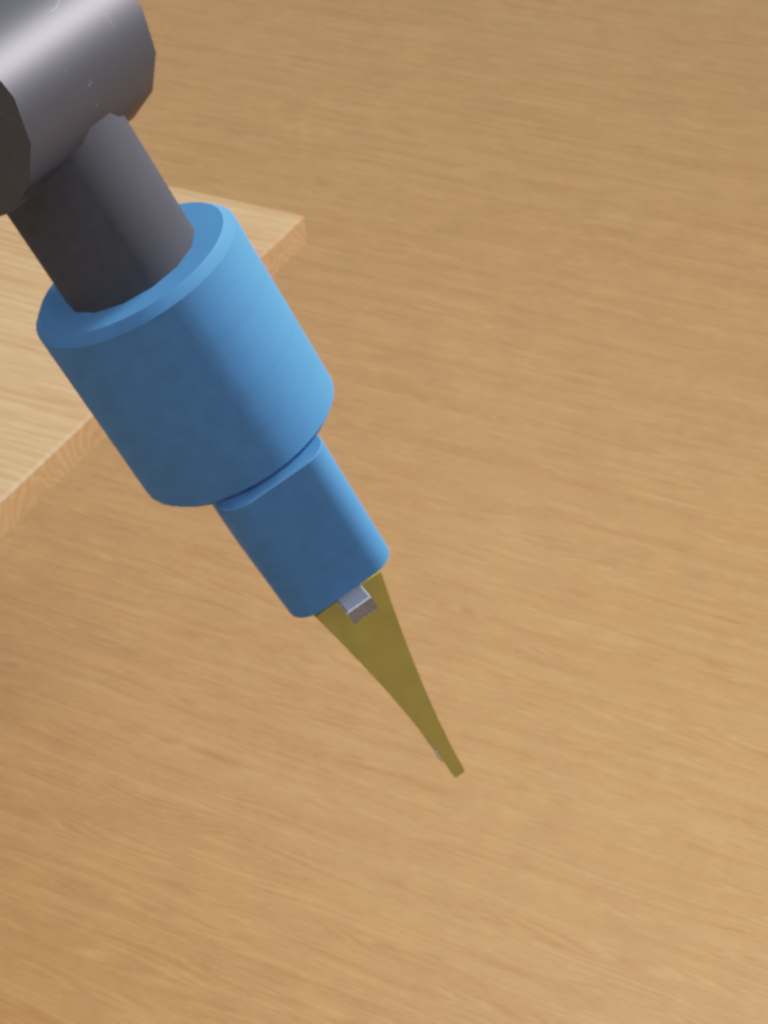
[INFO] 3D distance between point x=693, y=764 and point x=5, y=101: 163 cm
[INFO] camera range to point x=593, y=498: 240 cm
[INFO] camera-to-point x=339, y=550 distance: 61 cm
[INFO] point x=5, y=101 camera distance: 51 cm
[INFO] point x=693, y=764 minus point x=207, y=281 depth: 146 cm
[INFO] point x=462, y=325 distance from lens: 274 cm
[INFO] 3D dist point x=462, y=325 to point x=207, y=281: 220 cm
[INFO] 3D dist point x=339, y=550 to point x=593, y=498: 182 cm
